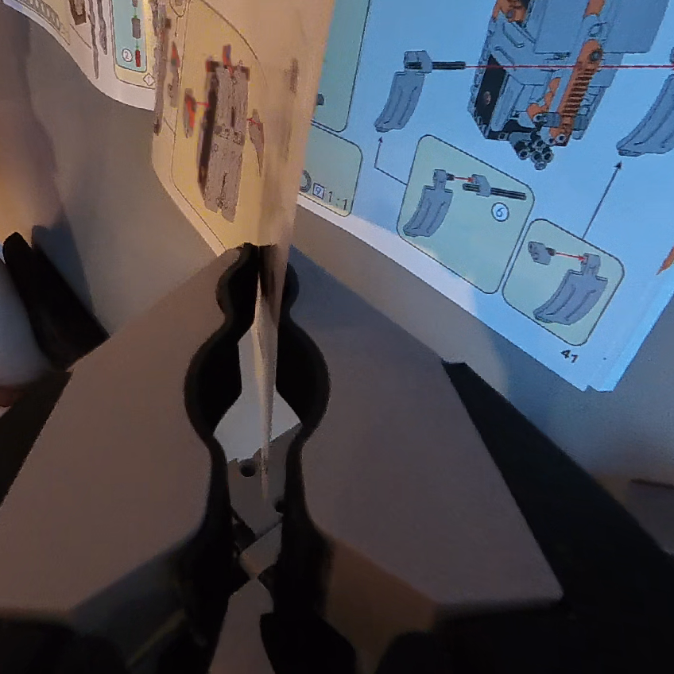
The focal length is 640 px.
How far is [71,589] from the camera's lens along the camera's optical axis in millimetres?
64

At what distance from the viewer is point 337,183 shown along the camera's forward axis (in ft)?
0.656

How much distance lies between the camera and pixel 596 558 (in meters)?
0.074

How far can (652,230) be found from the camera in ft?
0.472

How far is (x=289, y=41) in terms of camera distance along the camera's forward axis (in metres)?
0.113

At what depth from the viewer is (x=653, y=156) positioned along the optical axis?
137mm

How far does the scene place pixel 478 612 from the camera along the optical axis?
68mm

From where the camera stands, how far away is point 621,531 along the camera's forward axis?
0.254 ft

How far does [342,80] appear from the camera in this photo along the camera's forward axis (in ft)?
0.593

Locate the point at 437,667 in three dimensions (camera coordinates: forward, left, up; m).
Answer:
(0.062, -0.008, -0.030)
